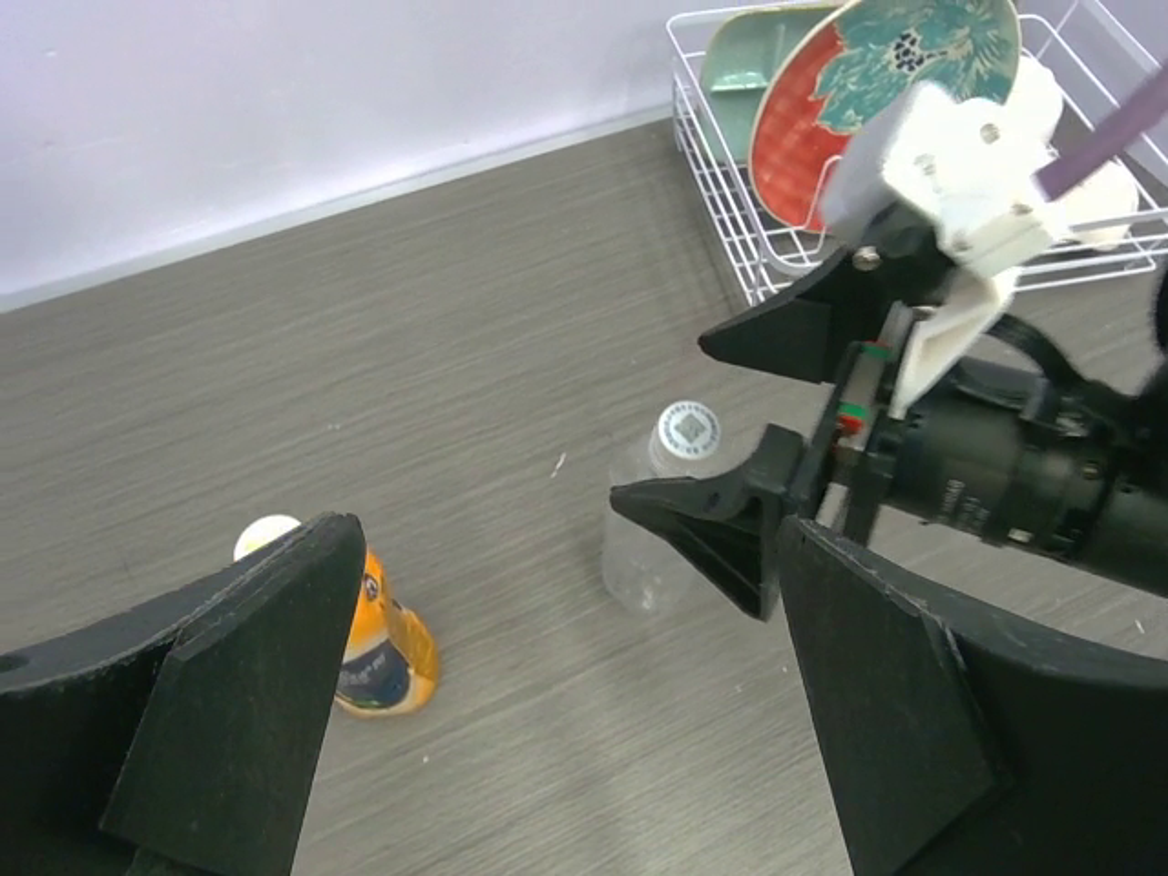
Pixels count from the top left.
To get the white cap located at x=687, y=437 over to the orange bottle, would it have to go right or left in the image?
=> left
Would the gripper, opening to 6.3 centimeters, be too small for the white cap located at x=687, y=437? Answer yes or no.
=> no
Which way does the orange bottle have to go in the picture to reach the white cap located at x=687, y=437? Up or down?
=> up
